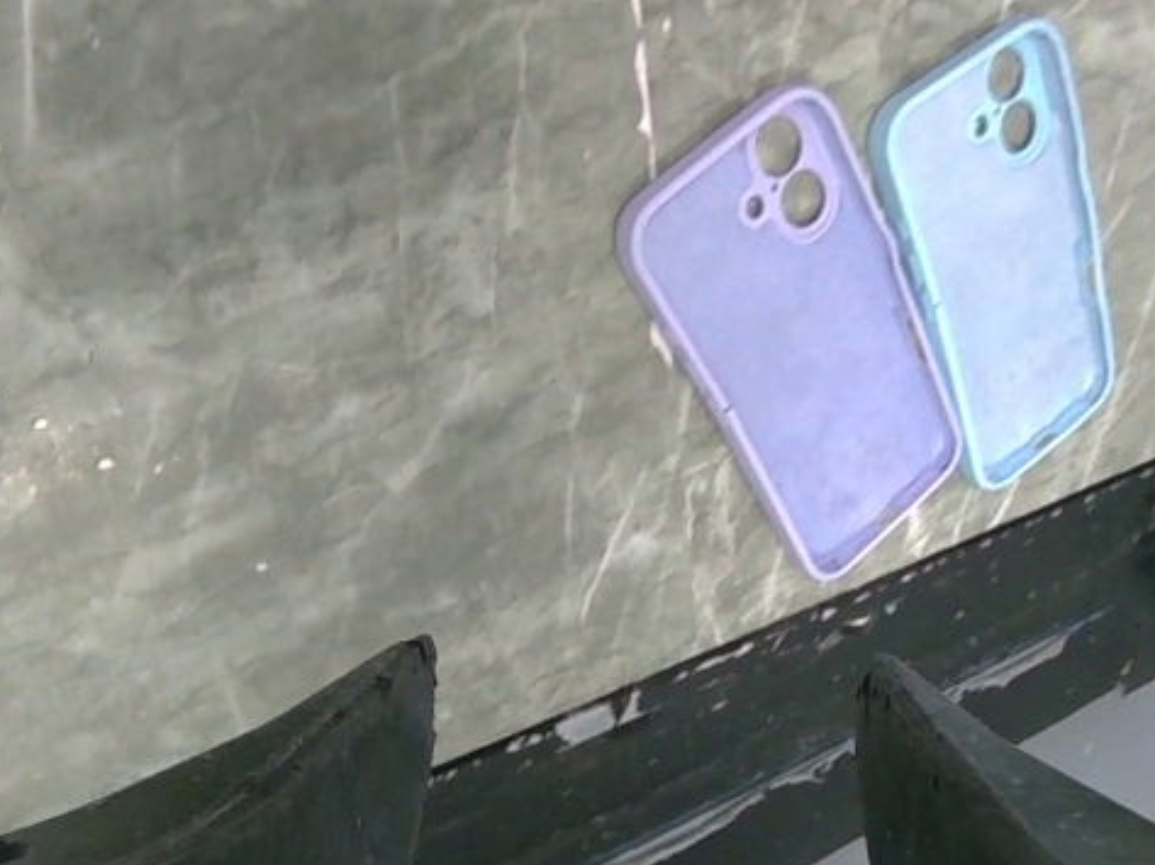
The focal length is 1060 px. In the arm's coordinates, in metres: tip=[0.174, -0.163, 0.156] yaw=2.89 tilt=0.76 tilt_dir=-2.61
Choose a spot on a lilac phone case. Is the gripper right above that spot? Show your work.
Lilac phone case: pixel (780, 305)
Where the gripper would land: (337, 427)
Error right in the picture: about 0.134 m
Error up in the picture: about 0.021 m
Picture right, in the arm's axes = (cos(yaw), sin(yaw)) = (cos(2.89), sin(2.89)) = (-0.969, 0.249)
Picture up, in the arm's axes = (-sin(yaw), cos(yaw)) = (-0.249, -0.969)
Move = error right * picture right + error up * picture up = 0.134 * (-0.969, 0.249) + 0.021 * (-0.249, -0.969) = (-0.135, 0.013) m
New position = tip + move = (0.174, -0.163) + (-0.135, 0.013) = (0.039, -0.150) m
Length of the move = sqrt((-0.135)^2 + 0.013^2) = 0.136 m
Lined up (within 0.02 m)? 0.136 >= 0.02, so no
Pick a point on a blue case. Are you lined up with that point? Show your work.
Blue case: pixel (990, 208)
Where the gripper would land: (337, 427)
Error right in the picture: about 0.218 m
Error up in the picture: about 0.047 m
Picture right, in the arm's axes = (cos(yaw), sin(yaw)) = (cos(2.89), sin(2.89)) = (-0.969, 0.249)
Picture up, in the arm's axes = (-sin(yaw), cos(yaw)) = (-0.249, -0.969)
Move = error right * picture right + error up * picture up = 0.218 * (-0.969, 0.249) + 0.047 * (-0.249, -0.969) = (-0.223, 0.009) m
New position = tip + move = (0.174, -0.163) + (-0.223, 0.009) = (-0.049, -0.154) m
Length of the move = sqrt((-0.223)^2 + 0.009^2) = 0.223 m
Lined up (within 0.02 m)? 0.223 >= 0.02, so no
